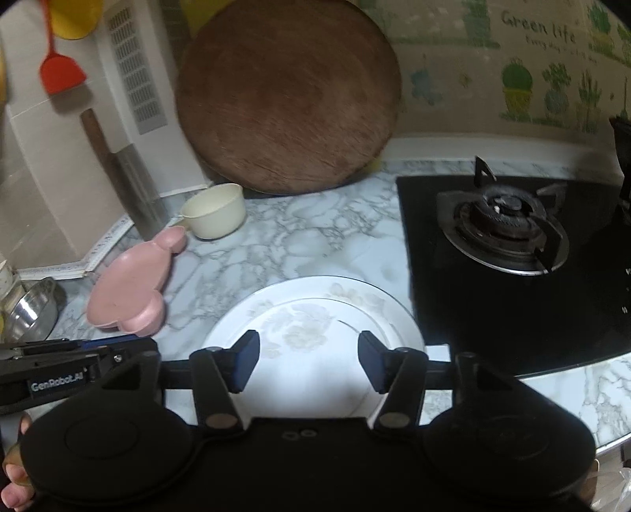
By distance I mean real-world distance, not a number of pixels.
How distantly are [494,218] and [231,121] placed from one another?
1.359 ft

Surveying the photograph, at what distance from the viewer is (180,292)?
1.256 ft

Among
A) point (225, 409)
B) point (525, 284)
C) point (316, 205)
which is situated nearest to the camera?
point (225, 409)

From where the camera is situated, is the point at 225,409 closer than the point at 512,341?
Yes

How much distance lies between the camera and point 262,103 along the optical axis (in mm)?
406

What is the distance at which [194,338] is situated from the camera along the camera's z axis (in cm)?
31.2

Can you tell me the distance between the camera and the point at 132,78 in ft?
1.260

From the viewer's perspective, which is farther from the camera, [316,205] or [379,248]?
[316,205]

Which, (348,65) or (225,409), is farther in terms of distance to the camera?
(348,65)

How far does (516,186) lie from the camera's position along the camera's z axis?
414 millimetres

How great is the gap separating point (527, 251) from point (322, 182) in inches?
13.81

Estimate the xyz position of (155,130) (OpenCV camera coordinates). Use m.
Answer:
(-0.292, -0.261, 0.458)

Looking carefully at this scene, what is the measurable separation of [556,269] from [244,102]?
1.644ft

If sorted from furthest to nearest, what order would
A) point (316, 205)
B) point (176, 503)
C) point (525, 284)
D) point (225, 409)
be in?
point (316, 205), point (525, 284), point (225, 409), point (176, 503)

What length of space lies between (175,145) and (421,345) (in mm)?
519

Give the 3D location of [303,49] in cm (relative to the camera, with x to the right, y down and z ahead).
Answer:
(-0.9, -32.0, 34.2)

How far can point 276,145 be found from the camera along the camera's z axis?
0.458 meters

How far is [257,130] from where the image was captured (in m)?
0.439

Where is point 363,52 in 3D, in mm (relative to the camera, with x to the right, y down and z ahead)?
(78, -315, 340)

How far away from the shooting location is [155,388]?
0.067m

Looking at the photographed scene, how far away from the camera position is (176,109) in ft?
1.334

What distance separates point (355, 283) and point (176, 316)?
228mm

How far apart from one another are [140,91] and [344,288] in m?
0.503
